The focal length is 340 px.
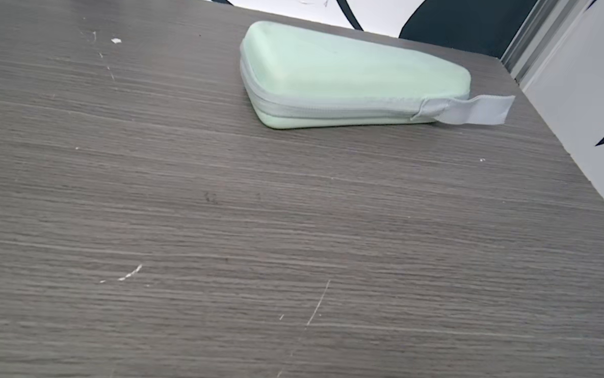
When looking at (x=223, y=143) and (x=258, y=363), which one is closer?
(x=258, y=363)

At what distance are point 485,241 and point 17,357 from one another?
0.25m

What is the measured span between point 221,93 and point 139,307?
170 mm

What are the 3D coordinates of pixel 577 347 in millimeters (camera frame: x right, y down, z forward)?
(148, 80, 185)

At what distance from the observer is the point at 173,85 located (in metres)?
0.26

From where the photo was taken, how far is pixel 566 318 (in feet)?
0.65

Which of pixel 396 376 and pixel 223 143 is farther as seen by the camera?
pixel 223 143

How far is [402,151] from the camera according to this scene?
26.7 centimetres

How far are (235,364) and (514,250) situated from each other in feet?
0.62

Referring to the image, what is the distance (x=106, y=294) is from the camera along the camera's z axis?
146 mm

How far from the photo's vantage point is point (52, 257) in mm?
152

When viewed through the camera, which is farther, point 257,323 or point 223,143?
point 223,143

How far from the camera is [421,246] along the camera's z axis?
0.679 ft

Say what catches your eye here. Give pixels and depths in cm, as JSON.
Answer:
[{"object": "pale green case", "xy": [338, 74], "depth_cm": 23.9}]

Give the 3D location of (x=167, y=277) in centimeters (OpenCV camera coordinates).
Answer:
(-6.5, 4.0, 15.8)

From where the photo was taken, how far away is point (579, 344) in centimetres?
18.6

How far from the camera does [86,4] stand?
326mm

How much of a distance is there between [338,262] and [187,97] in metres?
0.16
